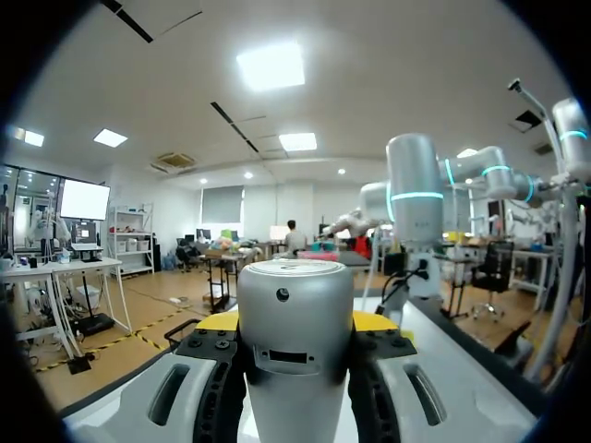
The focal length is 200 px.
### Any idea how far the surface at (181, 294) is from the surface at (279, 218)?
3.21 m.

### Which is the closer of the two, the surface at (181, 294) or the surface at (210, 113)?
The surface at (210, 113).

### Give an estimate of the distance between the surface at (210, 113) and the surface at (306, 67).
1.46 m.

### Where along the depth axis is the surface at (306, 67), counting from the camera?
1.49 m.

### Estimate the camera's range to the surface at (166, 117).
1.96 m.

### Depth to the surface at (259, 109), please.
2.22 m.

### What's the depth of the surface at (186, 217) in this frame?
5.18 m.

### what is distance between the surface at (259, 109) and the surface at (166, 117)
1.37 m.

